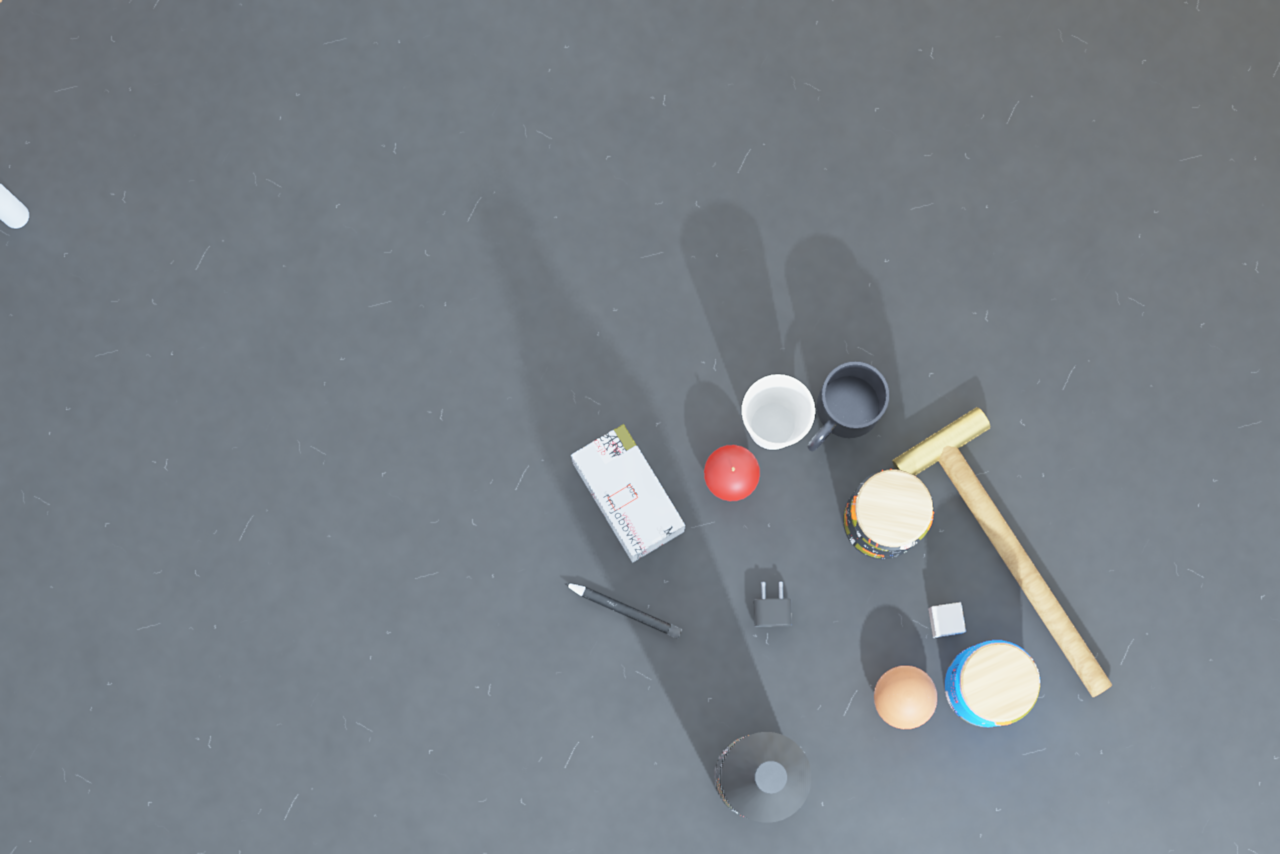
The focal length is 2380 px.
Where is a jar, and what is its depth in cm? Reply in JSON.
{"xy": [992, 684], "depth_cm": 246.4}
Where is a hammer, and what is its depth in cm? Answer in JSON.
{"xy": [1002, 537], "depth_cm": 257.3}
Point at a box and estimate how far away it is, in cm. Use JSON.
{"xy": [628, 493], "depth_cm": 253.4}
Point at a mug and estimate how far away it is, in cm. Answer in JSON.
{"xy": [850, 402], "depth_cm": 261.6}
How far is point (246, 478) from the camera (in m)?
2.61
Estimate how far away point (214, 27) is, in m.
2.68
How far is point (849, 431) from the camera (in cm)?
256.4
